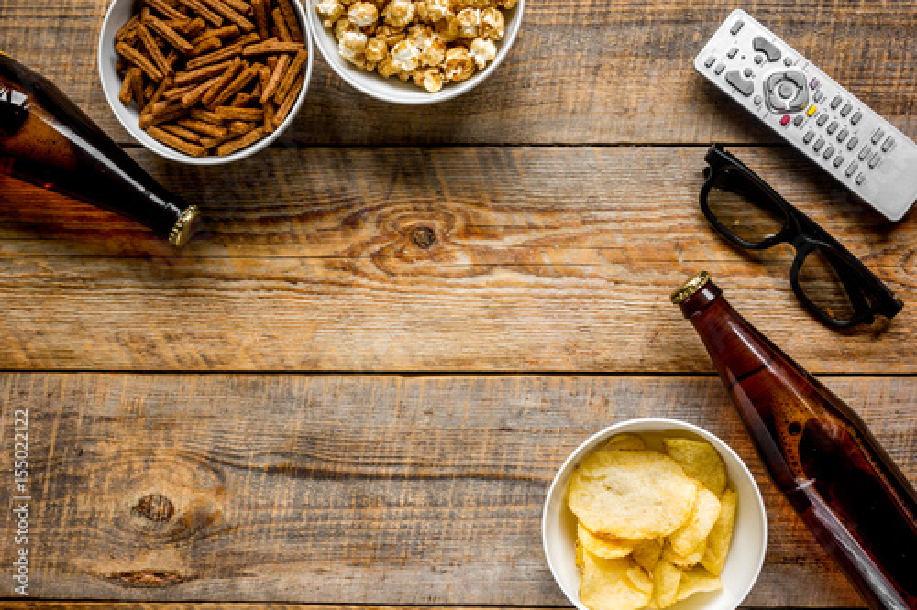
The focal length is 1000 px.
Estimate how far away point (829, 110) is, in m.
0.580
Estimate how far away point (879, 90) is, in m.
0.601
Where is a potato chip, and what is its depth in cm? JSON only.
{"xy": [631, 493], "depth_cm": 55.5}
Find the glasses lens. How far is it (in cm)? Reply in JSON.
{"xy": [743, 207], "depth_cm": 60.4}
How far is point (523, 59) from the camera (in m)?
0.598
